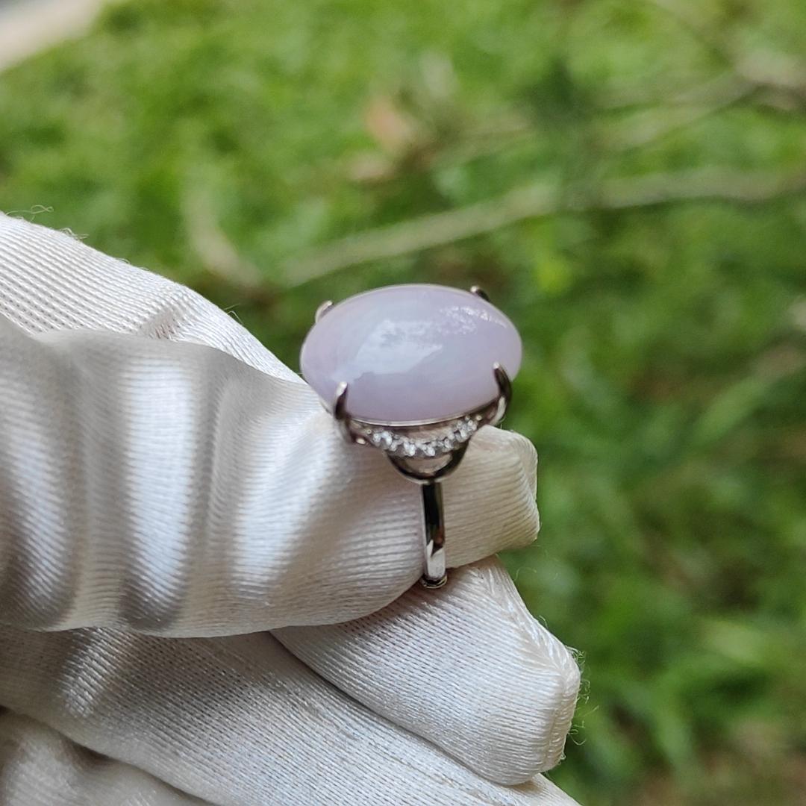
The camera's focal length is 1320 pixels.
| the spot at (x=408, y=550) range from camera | 125 millimetres. |
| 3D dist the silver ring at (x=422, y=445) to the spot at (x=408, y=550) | 15 millimetres. |
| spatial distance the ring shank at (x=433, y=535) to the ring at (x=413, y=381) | 17 millimetres. |
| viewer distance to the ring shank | 122 millimetres. |
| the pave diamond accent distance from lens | 114 millimetres. |
